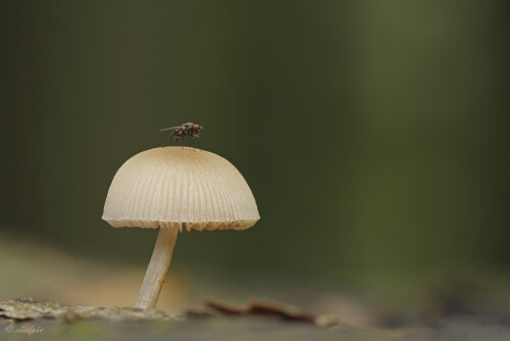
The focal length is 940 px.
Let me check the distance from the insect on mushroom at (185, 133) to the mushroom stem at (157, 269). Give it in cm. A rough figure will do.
2
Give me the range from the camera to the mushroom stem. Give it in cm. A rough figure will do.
14
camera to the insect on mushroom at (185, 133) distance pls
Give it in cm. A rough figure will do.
14
